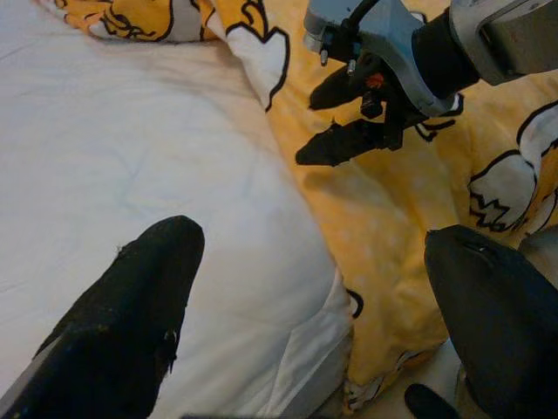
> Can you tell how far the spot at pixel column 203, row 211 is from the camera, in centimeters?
33 cm
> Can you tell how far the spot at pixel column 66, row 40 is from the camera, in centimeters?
56 cm
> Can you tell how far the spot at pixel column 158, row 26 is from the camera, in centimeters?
50 cm
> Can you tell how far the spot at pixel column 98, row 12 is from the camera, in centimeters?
54 cm
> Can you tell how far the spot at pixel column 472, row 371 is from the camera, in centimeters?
7 cm
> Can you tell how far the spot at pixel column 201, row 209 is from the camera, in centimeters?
33 cm
